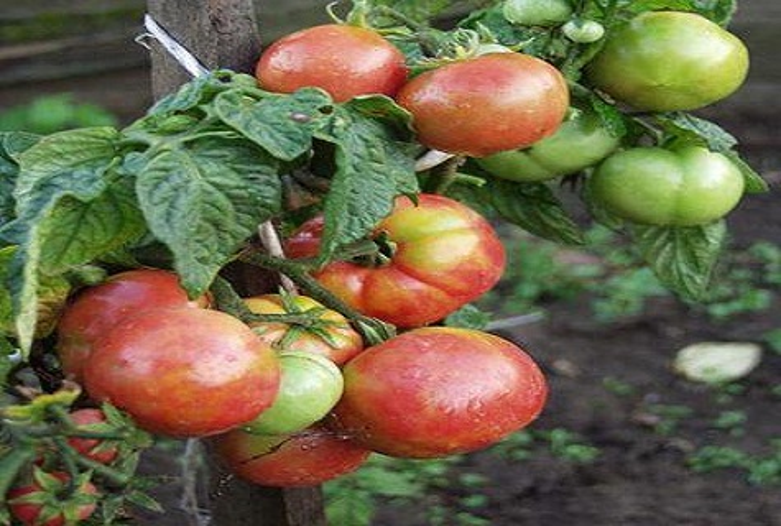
Can you measure the red tomato at (438, 393) to the point at (351, 346)?
Answer:
1.8 in
Depth of the unripe green tomato at (670, 63) from the viewer?
Answer:
35.8 in
Is the green tomato at (668, 186) further away from the camera than the red tomato at (438, 393)?
Answer:
yes
What's the range from the camera to the green leaf at (364, 170)?
Answer:
31.7 in
What distance separates the point at (714, 160) from the camera?
Answer:
37.4 in
Straight-line distance, the tomato stem at (323, 295) to the green leaf at (364, 170)?
Answer:
2.4 in
Checking: how far is the ripening tomato at (416, 262) from the green tomato at (668, 186)?
Answer:
5.4 in
